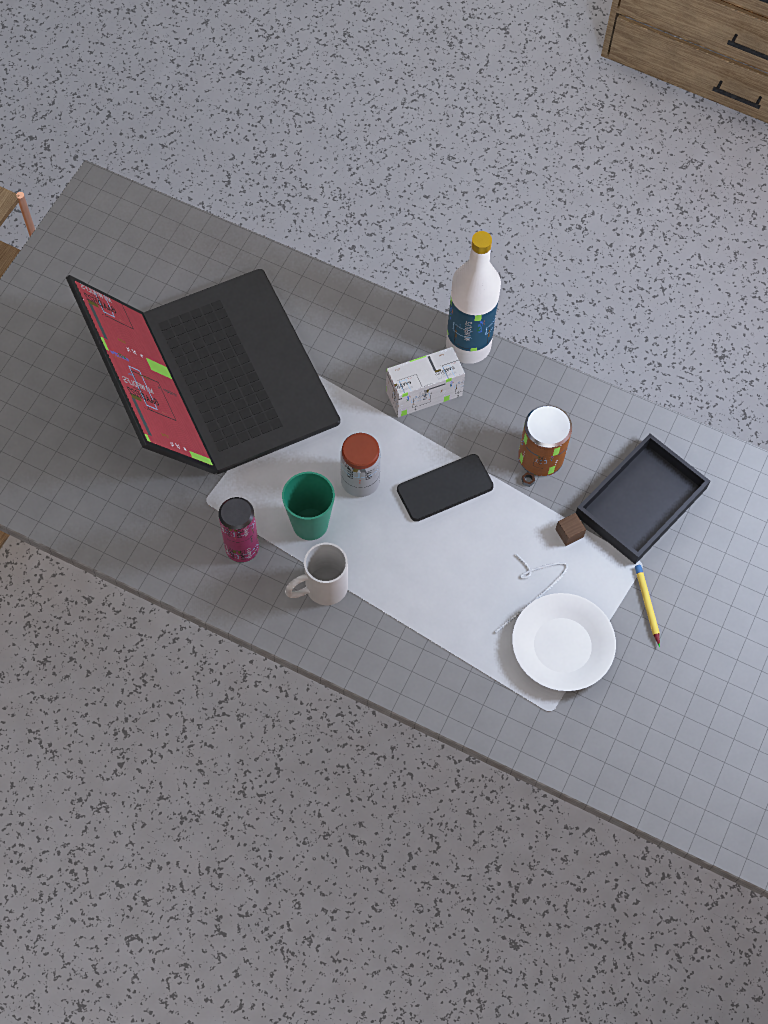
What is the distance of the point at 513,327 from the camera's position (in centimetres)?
361.0

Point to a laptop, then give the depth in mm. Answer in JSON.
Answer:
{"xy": [210, 372], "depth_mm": 2492}

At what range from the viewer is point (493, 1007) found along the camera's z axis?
2.963 m

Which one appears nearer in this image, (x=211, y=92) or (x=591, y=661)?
(x=591, y=661)

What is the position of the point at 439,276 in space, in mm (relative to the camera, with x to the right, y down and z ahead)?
(134, -568, 3666)

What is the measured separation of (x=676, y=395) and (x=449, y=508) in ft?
4.256

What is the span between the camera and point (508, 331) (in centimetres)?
360.5

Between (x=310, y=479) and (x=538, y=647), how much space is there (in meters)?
0.432

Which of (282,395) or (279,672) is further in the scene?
(279,672)

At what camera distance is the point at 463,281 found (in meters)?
2.341

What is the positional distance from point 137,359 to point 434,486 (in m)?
0.510

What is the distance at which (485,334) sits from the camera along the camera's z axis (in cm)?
245.2

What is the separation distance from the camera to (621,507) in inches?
95.00

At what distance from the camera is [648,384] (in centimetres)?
355.1

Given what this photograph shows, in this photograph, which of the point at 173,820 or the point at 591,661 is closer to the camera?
the point at 591,661

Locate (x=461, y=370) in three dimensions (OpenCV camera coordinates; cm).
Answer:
(12.4, -22.6, 243.3)

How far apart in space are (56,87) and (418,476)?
6.555 ft

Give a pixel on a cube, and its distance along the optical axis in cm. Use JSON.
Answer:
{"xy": [570, 529], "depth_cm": 236.3}

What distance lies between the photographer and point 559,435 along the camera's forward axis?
92.35 inches
